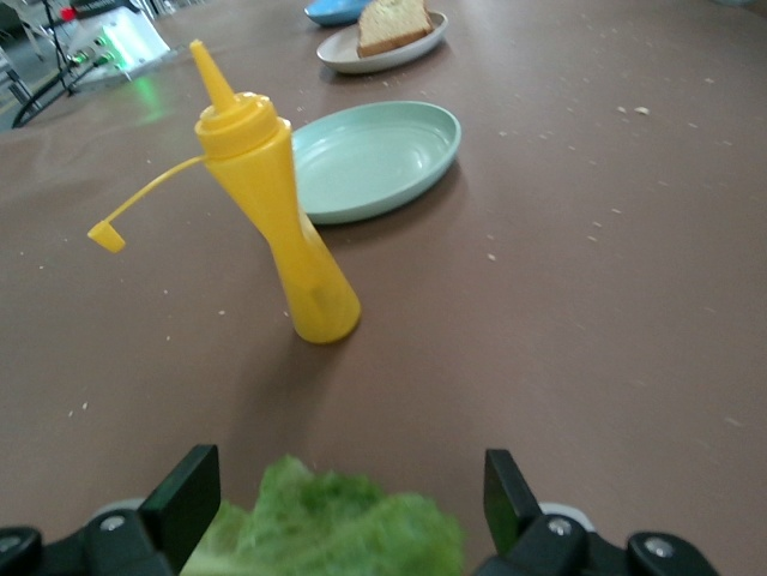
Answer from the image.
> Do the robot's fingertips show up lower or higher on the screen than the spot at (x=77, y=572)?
Higher.
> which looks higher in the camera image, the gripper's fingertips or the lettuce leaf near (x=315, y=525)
The gripper's fingertips.
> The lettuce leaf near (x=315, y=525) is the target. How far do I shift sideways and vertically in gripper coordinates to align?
Left by 2.1 cm, down by 5.1 cm.
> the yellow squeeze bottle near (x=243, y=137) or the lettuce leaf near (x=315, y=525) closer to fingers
The lettuce leaf.
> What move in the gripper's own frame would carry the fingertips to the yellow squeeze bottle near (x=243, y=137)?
Left by 5.5 cm, up by 12.4 cm, forward by 6.6 cm.
